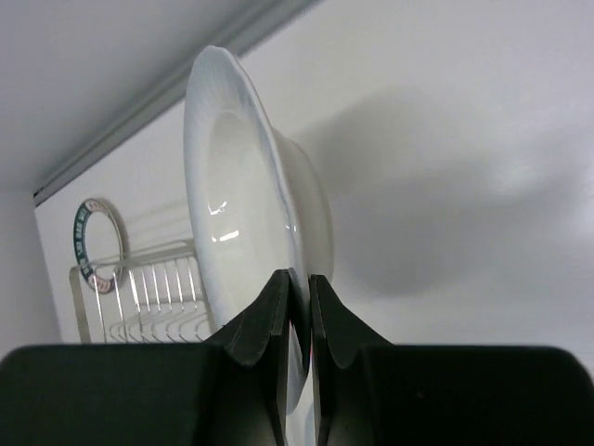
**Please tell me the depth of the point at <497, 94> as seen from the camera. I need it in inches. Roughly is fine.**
Roughly 12 inches.

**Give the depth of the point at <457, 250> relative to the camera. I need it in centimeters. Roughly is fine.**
Roughly 33 centimeters.

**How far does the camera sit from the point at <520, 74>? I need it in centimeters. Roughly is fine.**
Roughly 29 centimeters.

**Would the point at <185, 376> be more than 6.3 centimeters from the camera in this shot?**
No.

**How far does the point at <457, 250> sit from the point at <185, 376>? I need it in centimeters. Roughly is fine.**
Roughly 33 centimeters.

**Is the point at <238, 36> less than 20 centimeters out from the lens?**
No.

